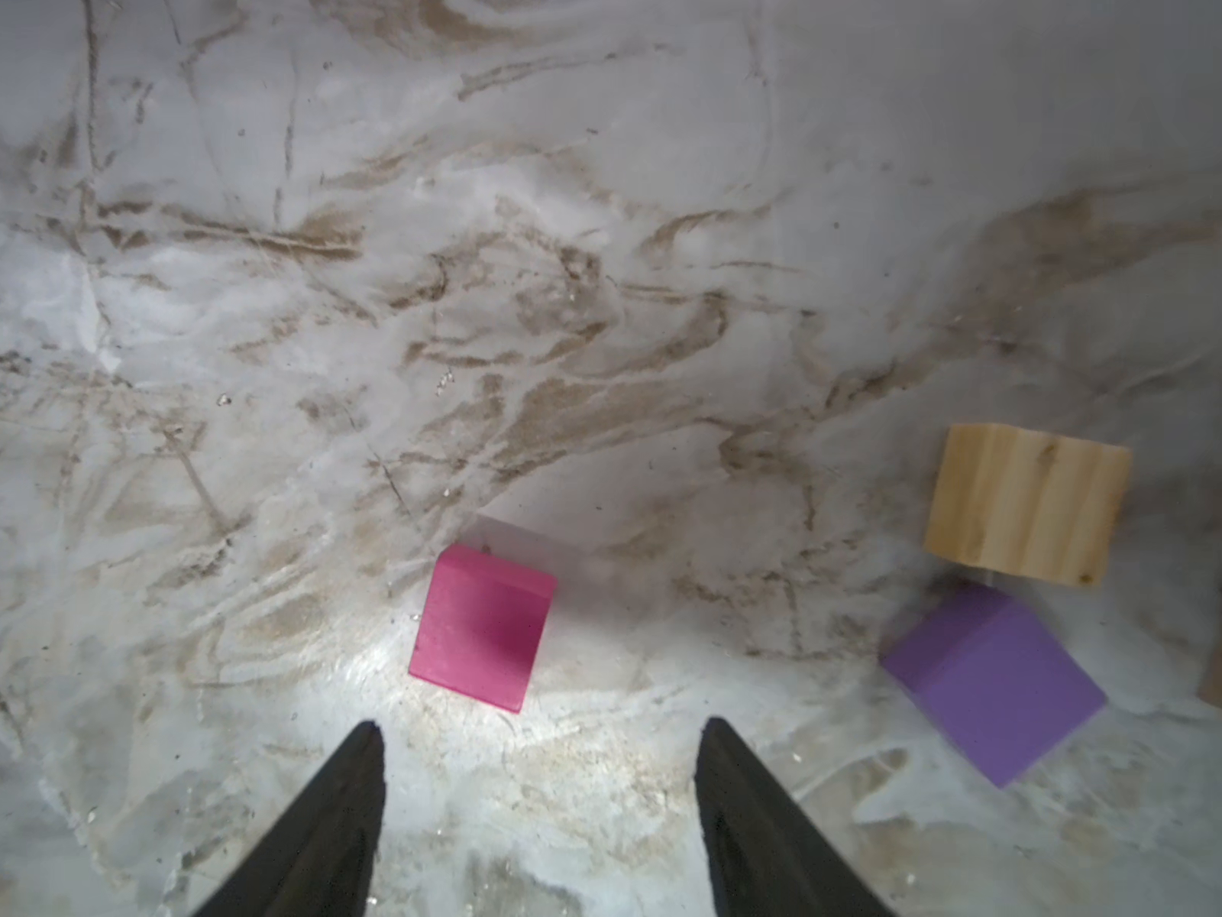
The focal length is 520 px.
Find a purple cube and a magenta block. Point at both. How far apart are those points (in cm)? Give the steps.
Purple cube: pixel (994, 682), depth ≈ 11.4 cm
Magenta block: pixel (483, 627), depth ≈ 12.6 cm
Offset across the image ≈ 11.6 cm
Depth offset = 12.6 - 11.4 = 1.2 cm
Total distance = sqrt(offset across the image^2 + depth offset^2) = sqrt(11.6^2 + 1.2^2) = 11.7 cm
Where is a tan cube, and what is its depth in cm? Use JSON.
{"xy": [1025, 505], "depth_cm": 11.3}
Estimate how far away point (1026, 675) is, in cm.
11.4
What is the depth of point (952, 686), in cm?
11.6
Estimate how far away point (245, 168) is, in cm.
14.2
